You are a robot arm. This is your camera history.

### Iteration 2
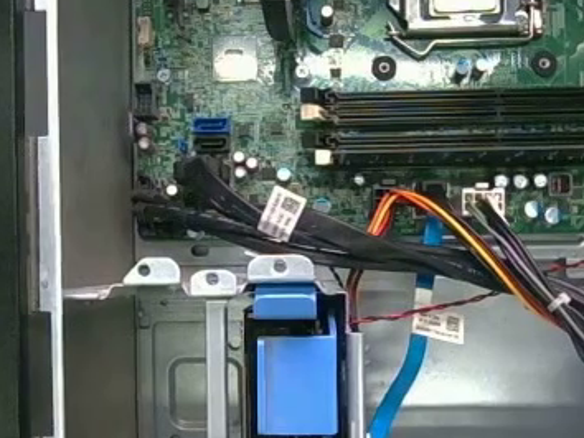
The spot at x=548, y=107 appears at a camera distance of 31 cm.
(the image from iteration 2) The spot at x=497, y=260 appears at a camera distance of 26 cm.

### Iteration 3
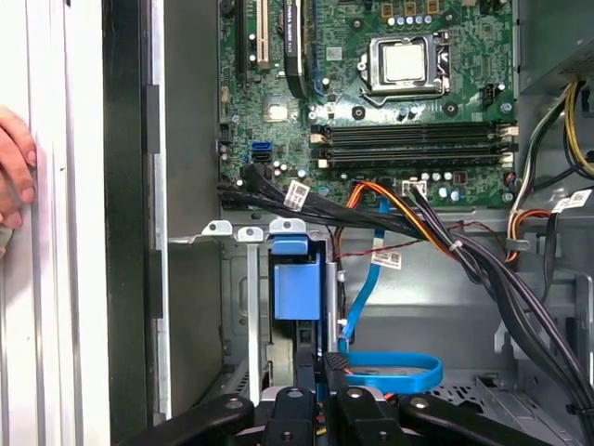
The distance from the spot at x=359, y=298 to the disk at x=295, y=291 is 11 cm.
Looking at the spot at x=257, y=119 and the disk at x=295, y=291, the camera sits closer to the disk at x=295, y=291.

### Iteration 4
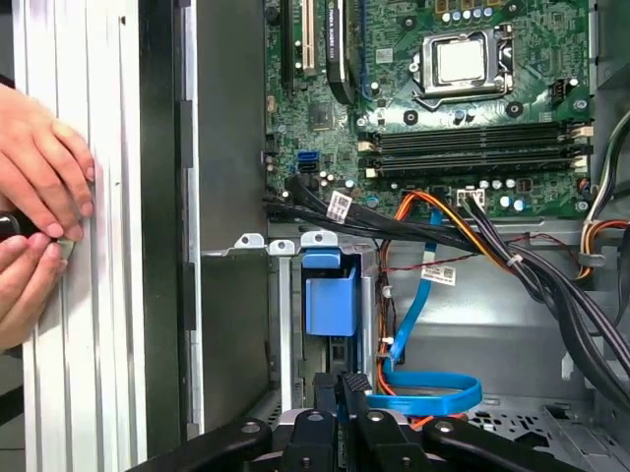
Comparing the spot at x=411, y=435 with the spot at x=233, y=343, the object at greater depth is the spot at x=233, y=343.
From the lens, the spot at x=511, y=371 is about 31 cm away.
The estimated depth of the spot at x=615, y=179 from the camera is 27 cm.
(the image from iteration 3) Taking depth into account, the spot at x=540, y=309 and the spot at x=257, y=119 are 25 cm apart.
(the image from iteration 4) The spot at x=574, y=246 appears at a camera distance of 29 cm.
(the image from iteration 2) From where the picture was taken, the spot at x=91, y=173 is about 25 cm away.
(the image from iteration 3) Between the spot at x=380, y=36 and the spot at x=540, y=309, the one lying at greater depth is the spot at x=380, y=36.
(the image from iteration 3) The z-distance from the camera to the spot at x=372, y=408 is 10 cm.
